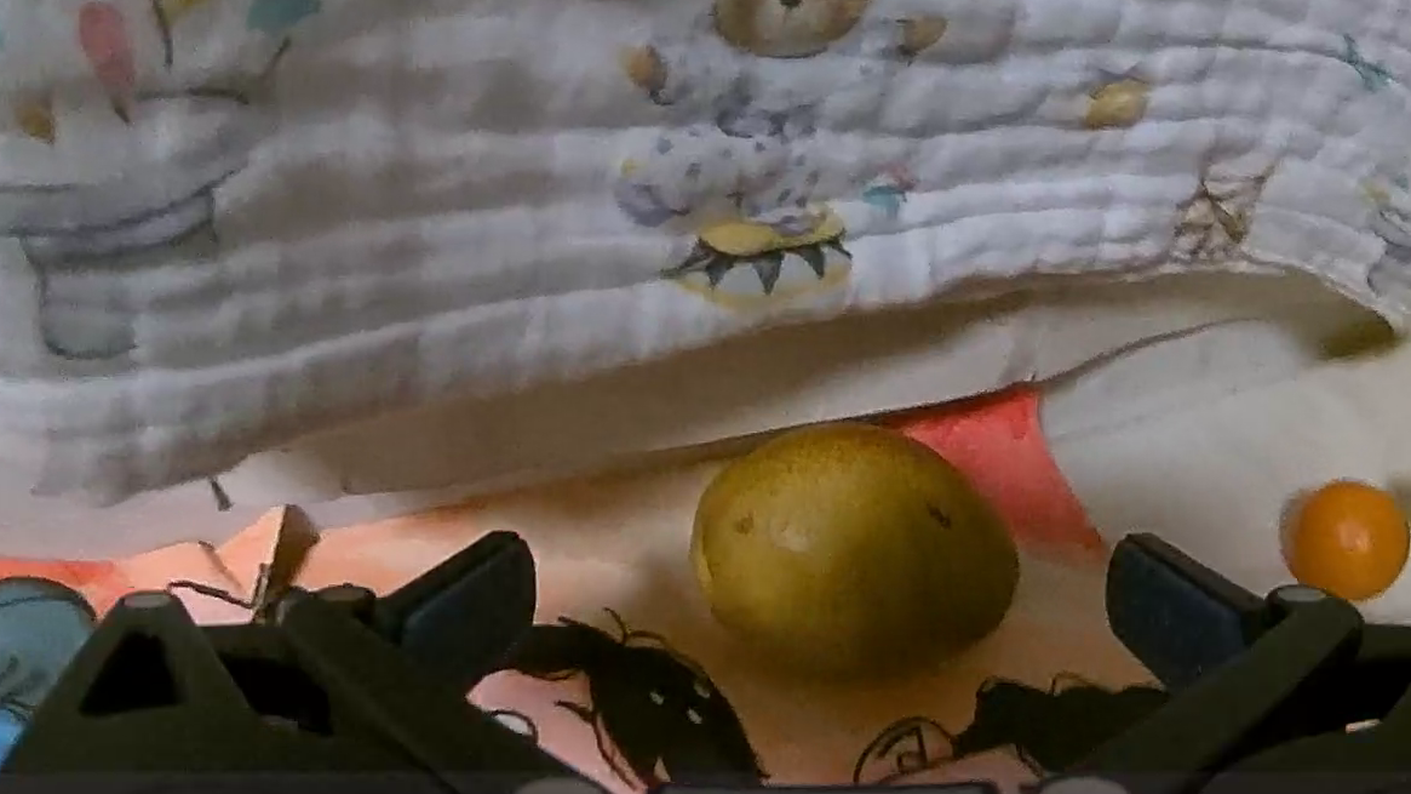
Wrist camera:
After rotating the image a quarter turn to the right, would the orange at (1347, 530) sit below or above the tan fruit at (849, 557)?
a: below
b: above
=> a: below
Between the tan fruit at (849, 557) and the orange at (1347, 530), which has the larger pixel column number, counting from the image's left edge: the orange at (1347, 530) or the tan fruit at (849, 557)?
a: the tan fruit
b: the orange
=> b: the orange
